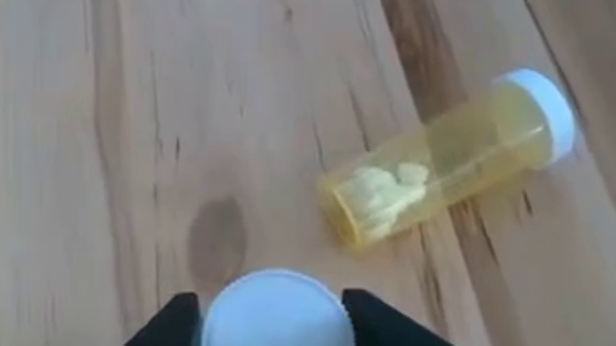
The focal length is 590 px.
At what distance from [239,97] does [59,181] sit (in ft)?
0.201

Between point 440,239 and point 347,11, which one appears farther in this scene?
point 347,11

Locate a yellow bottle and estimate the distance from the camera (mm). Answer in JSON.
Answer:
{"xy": [447, 170], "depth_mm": 174}

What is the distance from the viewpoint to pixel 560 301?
0.523 feet

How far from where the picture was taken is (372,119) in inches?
7.16

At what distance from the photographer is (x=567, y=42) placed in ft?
0.643

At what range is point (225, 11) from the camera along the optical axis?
0.201 m

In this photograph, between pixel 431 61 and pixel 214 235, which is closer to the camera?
pixel 214 235

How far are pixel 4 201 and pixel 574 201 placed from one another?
16.3 cm

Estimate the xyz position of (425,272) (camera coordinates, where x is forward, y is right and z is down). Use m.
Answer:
(0.161, 0.030, 0.027)

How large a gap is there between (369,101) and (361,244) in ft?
0.157

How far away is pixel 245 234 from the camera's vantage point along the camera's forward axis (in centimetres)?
16.4

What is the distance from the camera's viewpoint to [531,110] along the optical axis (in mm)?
162

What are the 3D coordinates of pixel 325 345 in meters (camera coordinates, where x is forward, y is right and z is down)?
(0.092, 0.002, 0.027)

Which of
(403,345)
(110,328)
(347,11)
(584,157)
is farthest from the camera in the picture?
(347,11)

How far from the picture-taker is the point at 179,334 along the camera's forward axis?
0.083 meters

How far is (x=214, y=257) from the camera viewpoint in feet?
0.528

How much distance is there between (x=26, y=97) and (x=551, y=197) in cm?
16.1
